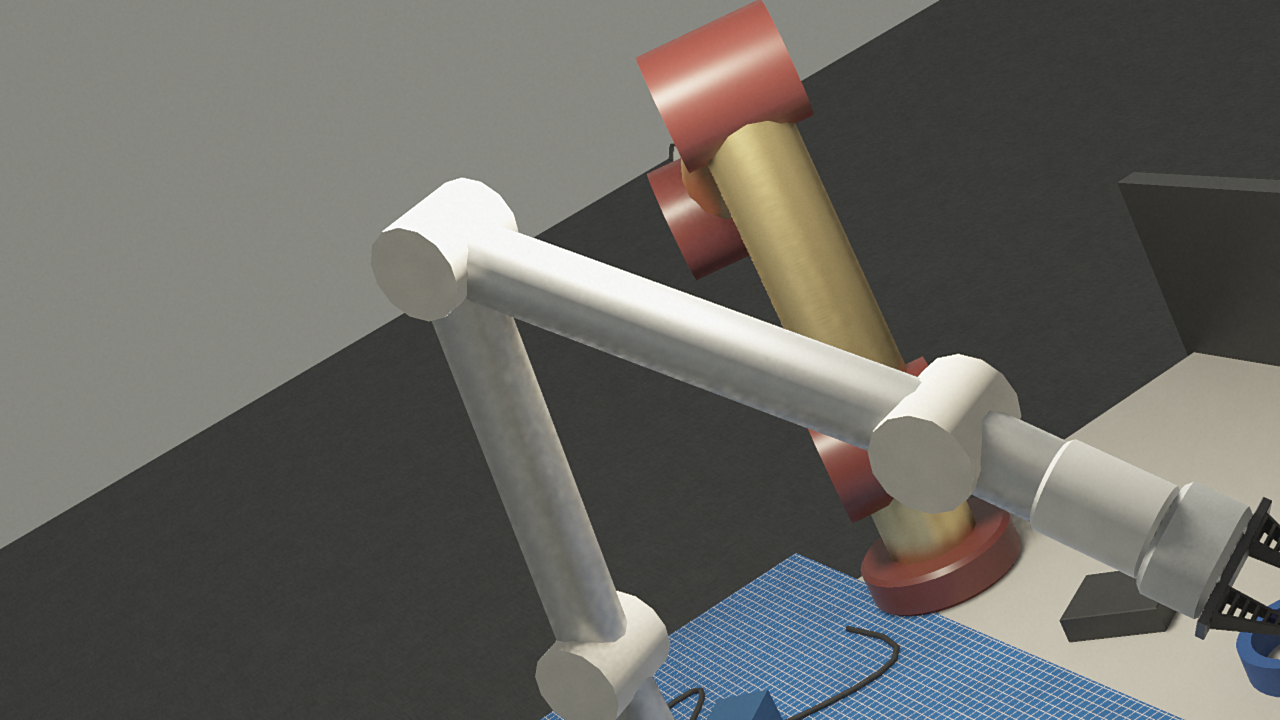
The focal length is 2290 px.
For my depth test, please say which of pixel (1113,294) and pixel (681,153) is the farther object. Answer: pixel (1113,294)
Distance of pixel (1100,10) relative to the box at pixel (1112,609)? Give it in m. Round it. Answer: 4.4
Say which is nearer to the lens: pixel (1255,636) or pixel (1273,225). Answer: pixel (1255,636)
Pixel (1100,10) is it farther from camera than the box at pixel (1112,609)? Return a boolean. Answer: true
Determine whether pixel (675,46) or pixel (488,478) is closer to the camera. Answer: pixel (675,46)
